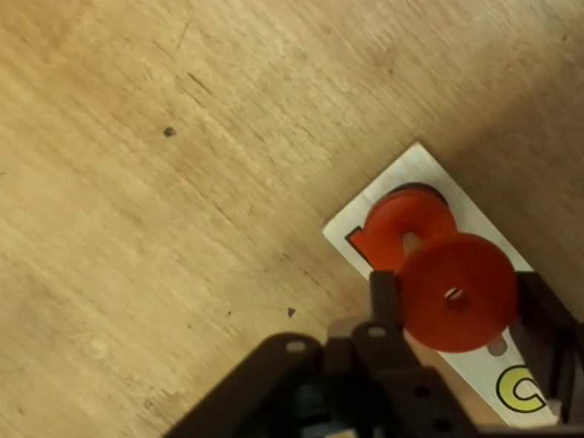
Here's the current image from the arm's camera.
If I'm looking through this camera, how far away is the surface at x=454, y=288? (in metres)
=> 0.153 m
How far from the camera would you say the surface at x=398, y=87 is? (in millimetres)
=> 214 mm
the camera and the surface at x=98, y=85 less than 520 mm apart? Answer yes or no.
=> yes
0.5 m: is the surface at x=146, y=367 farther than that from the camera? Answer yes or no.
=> no
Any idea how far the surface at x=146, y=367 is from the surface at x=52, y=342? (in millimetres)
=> 45 mm
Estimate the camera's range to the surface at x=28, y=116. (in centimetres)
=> 24.1 cm
